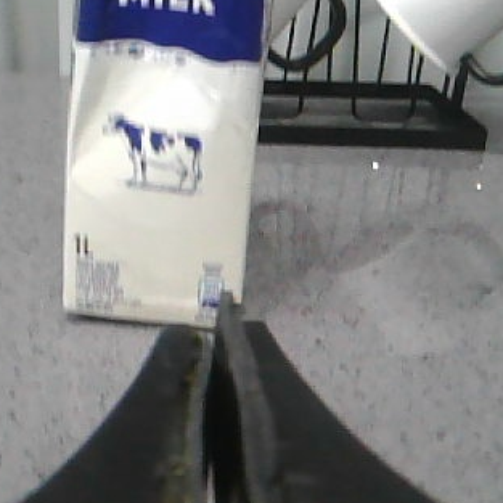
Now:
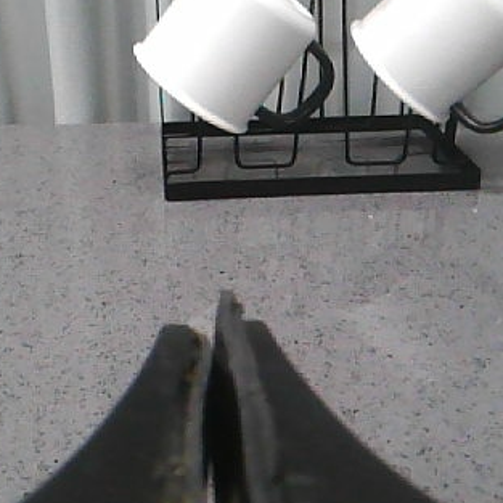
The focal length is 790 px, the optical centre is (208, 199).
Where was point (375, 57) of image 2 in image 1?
[389, 1]
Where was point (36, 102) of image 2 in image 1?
[40, 51]
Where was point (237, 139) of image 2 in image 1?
hidden
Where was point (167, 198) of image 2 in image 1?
hidden
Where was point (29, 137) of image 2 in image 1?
[32, 83]
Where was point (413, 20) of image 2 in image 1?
out of view
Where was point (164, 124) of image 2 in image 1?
hidden
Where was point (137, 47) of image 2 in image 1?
out of view
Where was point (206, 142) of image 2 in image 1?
hidden
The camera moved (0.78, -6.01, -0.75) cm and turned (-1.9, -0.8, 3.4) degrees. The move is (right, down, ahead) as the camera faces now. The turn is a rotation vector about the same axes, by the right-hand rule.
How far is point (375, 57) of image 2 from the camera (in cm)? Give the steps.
Same point in image 1: (389, 1)
Lens distortion: small
With the camera's turn undone = (389, 1) rotated by (1.9, 0.8, -3.4) degrees = (389, -39)
Shift in y = -39 - 57 = -96 px
Pixels from centre = -39 - 199 = -238 px
Depth = (focal length · move down - pixels from centre · move ahead) / shift = (790 · (-6.01) - (-238) · (-0.75)) / (-96) = (-4747.9 - 178.5) / (-96) = -4926.4 / (-96) = 51.3 cm
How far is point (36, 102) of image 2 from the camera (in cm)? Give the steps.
Same point in image 1: (40, 51)
Lens distortion: small
With the camera's turn undone = (40, 51) rotated by (1.9, 0.8, -3.4) degrees = (41, 34)
Shift in y = 34 - 102 = -68 px
Pixels from centre = 34 - 199 = -165 px
Depth = (focal length · move down - pixels from centre · move ahead) / shift = (790 · (-6.01) - (-165) · (-0.75)) / (-68) = (-4747.9 - 123.75) / (-68) = -4871.65 / (-68) = 71.6 cm
